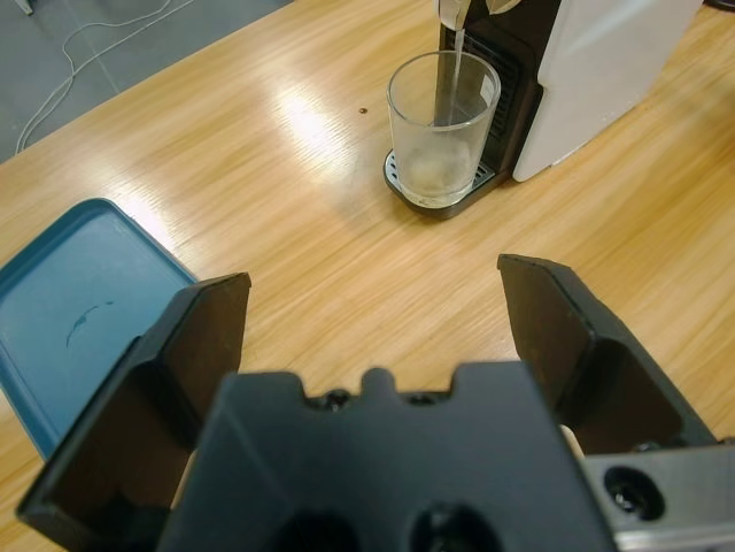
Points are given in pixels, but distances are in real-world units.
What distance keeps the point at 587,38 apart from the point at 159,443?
0.931 ft

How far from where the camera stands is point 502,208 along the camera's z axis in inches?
12.09

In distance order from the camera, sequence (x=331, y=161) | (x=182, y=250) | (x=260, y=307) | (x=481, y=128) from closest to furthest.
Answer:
1. (x=481, y=128)
2. (x=260, y=307)
3. (x=182, y=250)
4. (x=331, y=161)

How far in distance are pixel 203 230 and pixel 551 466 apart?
0.350m

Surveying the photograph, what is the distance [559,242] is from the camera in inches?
11.40

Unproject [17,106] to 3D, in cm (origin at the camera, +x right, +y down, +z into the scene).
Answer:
(-189.2, -101.4, 170.8)

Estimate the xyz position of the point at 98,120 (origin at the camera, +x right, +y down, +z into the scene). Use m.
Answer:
(-0.334, -0.214, 0.403)

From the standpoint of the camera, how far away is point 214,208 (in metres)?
0.336

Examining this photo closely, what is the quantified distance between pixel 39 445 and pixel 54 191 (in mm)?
271

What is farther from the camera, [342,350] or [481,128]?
[342,350]

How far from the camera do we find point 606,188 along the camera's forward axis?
306mm

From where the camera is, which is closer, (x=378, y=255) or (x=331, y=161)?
(x=378, y=255)

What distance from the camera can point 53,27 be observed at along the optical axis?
201.2cm

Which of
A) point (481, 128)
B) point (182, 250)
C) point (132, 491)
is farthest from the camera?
point (182, 250)

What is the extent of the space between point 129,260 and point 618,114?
483 mm

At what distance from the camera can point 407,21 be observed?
42.2 cm

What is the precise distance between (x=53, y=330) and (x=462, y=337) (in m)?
0.354

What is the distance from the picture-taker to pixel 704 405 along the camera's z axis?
0.232 meters

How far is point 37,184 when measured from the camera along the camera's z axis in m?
0.371

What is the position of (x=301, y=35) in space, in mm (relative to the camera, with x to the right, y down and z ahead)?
(-94, -333, 430)

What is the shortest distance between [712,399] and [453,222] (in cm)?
22.9

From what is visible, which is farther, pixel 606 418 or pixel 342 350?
pixel 342 350

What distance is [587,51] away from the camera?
210mm
